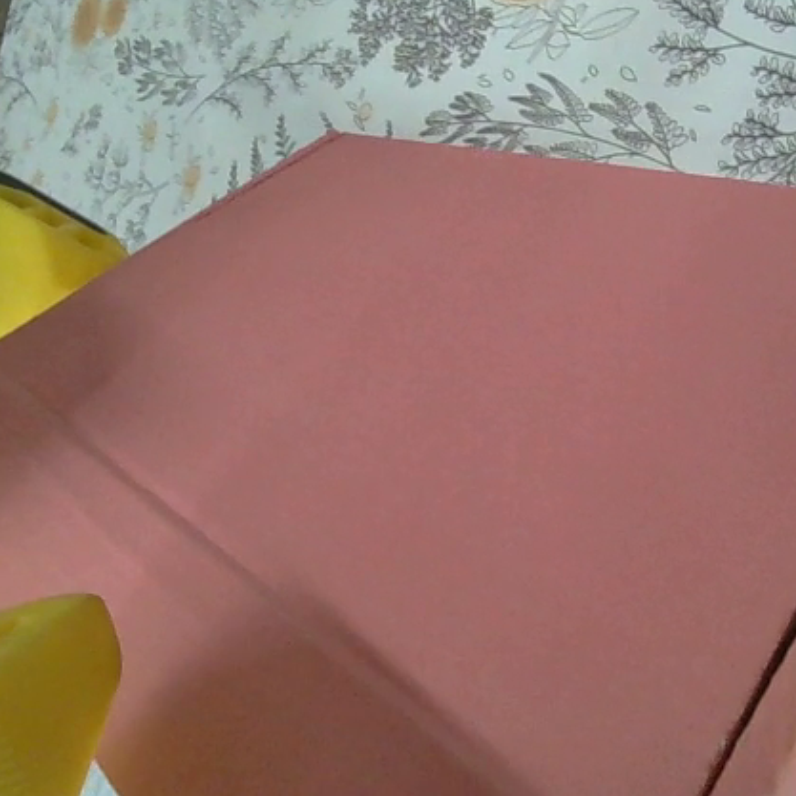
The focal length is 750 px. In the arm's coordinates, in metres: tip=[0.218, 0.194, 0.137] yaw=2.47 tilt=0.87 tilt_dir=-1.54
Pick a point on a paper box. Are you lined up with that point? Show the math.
Paper box: at (464, 474)
Going straight down, the gripper lands at: (486, 625)
Offset right in the picture ≈ -0.009 m
Offset up in the picture ≈ 0.020 m
Picture right, in the arm's axes = (cos(yaw), sin(yaw)) = (cos(2.47), sin(2.47)) = (-0.783, 0.622)
Picture up, in the arm's axes = (-sin(yaw), cos(yaw)) = (-0.622, -0.783)
Move = offset right · picture right + offset up · picture up = -0.009 · (-0.783, 0.622) + 0.020 · (-0.622, -0.783) = (-0.005, -0.021) m
Target = tip + move = (0.218, 0.194) + (-0.005, -0.021) = (0.213, 0.173) m
Distance to move = √((-0.005)² + (-0.021)²) = 0.022 m
Lined up (within 0.02 m)? 0.022 ≥ 0.02, so no
